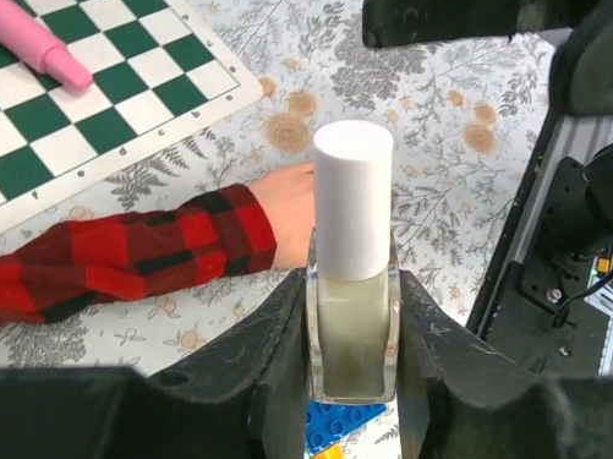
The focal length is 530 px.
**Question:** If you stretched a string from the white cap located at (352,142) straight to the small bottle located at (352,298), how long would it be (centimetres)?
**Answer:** 3.4

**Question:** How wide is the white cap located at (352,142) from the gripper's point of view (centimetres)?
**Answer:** 1.5

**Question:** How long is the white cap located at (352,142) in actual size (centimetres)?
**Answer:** 3.3

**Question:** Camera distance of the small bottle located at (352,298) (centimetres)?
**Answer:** 11.3

